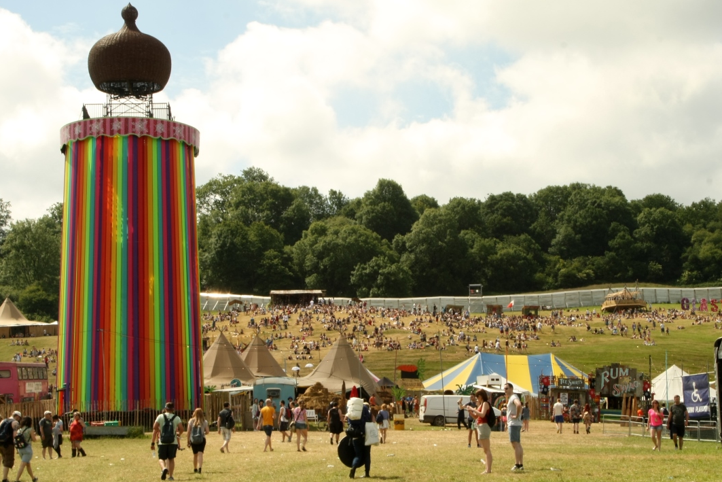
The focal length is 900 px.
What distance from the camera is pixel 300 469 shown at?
15.9m

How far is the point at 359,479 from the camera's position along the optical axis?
13.8 metres

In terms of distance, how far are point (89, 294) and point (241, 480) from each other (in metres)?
17.1

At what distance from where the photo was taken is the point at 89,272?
30.1 metres

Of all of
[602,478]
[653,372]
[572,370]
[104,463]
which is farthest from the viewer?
[653,372]

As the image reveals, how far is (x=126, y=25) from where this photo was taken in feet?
103

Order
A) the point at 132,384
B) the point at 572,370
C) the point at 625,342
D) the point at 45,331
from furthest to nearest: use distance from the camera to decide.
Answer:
the point at 45,331
the point at 625,342
the point at 572,370
the point at 132,384

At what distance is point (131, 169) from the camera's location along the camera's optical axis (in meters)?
30.3

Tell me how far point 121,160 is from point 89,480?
1616cm

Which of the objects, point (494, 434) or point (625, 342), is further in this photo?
point (625, 342)

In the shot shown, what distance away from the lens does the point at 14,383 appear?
38.1 metres

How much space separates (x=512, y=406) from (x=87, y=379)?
62.3 ft

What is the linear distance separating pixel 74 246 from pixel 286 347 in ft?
108

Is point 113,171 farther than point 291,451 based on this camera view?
Yes

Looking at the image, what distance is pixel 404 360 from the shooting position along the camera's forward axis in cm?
5593

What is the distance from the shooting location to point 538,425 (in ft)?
107

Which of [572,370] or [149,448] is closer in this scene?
[149,448]

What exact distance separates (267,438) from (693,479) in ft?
37.9

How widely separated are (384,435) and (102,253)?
11905 millimetres

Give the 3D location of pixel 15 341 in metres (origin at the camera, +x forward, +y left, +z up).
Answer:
(68.51, 26.04, -7.58)

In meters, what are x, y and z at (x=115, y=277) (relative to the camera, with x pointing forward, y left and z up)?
(29.89, 8.10, -1.21)

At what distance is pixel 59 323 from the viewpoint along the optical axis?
30898mm

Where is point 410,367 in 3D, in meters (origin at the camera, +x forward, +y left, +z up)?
(47.77, -2.63, -6.70)
